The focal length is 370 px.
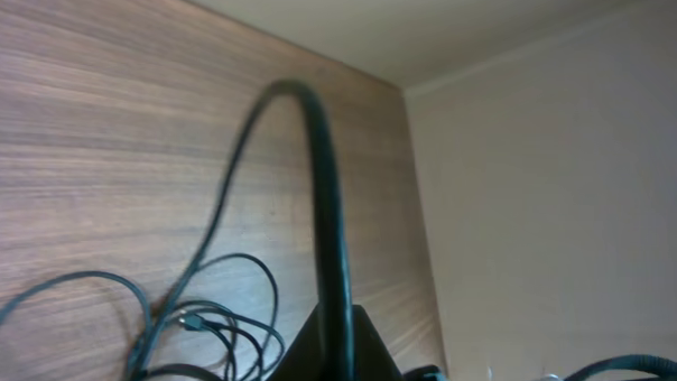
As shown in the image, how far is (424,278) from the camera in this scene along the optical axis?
923 mm

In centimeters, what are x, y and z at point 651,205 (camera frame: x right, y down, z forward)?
(59.4, 2.9, 67.2)

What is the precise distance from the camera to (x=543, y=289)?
79.2cm

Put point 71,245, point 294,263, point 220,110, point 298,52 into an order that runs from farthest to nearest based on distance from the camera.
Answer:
point 298,52 → point 294,263 → point 220,110 → point 71,245

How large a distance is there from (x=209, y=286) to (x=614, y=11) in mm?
889

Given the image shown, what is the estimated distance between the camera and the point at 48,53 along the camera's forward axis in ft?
1.276

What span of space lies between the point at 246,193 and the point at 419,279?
53.6 centimetres

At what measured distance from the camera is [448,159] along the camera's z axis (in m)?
0.928

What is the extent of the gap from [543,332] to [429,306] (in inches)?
10.10

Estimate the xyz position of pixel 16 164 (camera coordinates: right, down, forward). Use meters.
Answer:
(-0.312, -0.026, 0.353)

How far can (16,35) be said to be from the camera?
0.371 m

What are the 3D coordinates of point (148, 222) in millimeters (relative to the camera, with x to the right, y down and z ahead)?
(-228, 38, 437)

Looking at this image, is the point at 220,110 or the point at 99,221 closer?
the point at 99,221

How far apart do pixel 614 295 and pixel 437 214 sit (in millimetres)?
405

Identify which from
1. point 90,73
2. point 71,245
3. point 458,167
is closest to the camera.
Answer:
point 71,245

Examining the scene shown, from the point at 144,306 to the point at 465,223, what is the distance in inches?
28.63

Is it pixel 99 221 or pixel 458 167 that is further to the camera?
pixel 458 167

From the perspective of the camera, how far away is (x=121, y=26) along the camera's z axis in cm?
45.2

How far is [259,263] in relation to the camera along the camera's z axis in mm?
548

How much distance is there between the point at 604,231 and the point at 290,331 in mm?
646

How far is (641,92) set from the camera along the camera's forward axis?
0.680 metres

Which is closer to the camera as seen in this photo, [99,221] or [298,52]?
[99,221]

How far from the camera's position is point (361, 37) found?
706 millimetres
